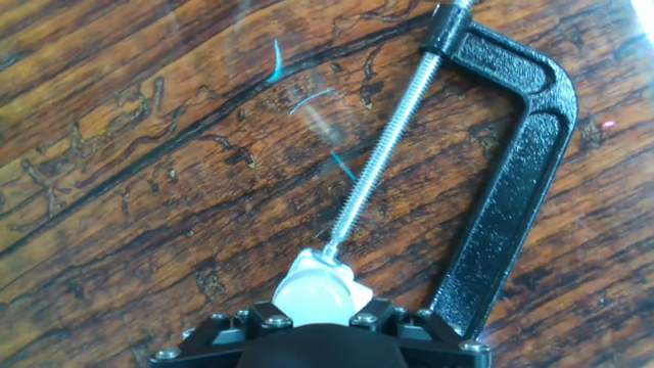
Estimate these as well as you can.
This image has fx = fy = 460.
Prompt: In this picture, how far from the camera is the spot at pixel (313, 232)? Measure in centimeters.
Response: 36.4 cm

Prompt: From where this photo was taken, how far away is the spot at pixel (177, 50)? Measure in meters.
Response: 0.376 m

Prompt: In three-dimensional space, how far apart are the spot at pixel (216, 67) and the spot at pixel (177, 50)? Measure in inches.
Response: 1.4 in

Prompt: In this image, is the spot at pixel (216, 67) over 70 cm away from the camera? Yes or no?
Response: no

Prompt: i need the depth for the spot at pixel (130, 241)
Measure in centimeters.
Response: 37.0 cm

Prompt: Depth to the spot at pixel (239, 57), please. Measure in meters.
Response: 0.373 m

